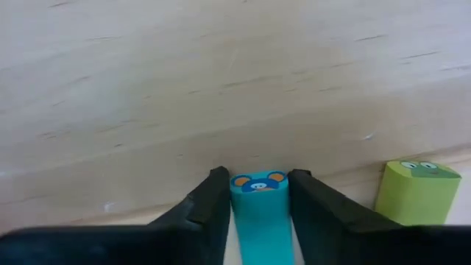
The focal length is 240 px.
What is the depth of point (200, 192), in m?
0.077
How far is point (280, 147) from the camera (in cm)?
10.4
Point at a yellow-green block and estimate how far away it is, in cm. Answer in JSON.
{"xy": [418, 193], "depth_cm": 9.5}
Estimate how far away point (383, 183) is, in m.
0.102
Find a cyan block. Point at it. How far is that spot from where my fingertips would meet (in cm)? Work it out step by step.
Where the fingertips would meet: pixel (259, 176), depth ≈ 11.0 cm
Cyan block: pixel (259, 210), depth ≈ 9.2 cm
Forward = object depth - fingertip depth = 9.2 - 11.0 = -1.8 cm
Right of the fingertips ≈ -0.2 cm
Down from the fingertips ≈ 1.0 cm
Straight-line distance = √(forward² + right² + down²) = √((-1.8)² + (-0.2)² + 1.0²) = 2.1 cm
